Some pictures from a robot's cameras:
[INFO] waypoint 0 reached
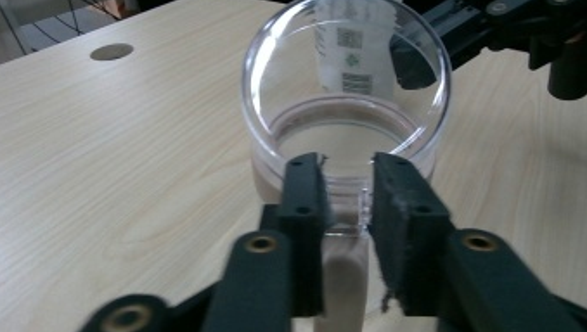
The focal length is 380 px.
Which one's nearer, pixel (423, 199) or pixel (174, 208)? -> Pixel (423, 199).
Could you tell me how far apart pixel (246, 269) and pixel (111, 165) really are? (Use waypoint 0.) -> 27.0 cm.
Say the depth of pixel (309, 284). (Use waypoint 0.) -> 8.0 cm.
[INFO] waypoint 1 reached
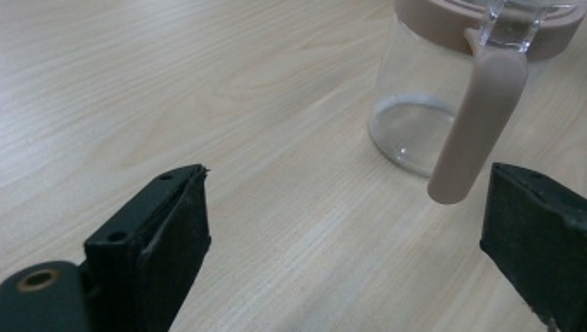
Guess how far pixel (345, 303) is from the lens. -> 15.6 cm.
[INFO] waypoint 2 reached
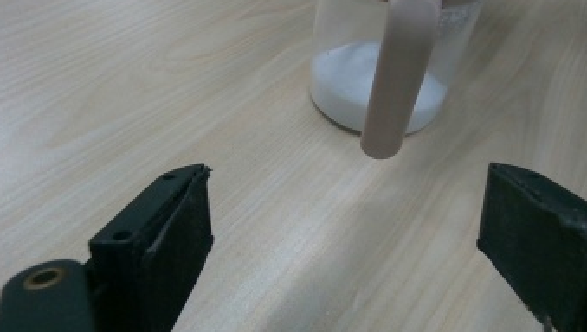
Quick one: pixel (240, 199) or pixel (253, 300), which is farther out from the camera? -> Pixel (240, 199).
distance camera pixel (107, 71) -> 23.3 cm.
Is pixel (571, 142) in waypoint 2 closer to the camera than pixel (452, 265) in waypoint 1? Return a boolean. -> False
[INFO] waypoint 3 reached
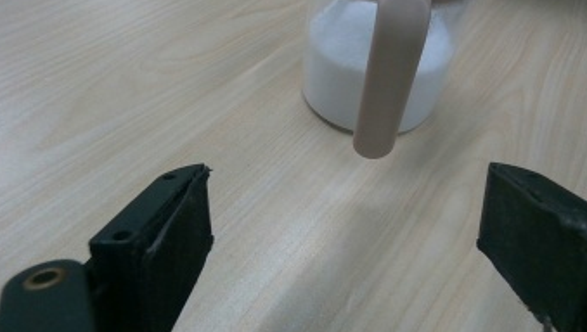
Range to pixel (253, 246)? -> 16.0 cm.
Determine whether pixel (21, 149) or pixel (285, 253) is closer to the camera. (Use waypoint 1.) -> Pixel (285, 253).
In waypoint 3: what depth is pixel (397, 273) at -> 15.2 cm.
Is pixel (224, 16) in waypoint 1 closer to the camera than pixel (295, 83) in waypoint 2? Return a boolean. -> False
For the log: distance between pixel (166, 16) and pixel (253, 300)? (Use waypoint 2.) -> 22.3 cm.
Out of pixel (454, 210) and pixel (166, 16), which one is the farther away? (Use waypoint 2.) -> Pixel (166, 16).
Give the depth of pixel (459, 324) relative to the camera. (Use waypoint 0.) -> 6.9 cm.
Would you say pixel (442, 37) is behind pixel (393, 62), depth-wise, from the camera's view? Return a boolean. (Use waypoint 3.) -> True
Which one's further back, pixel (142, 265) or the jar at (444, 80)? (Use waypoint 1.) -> The jar at (444, 80).
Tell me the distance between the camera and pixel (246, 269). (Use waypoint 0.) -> 6.6 cm.
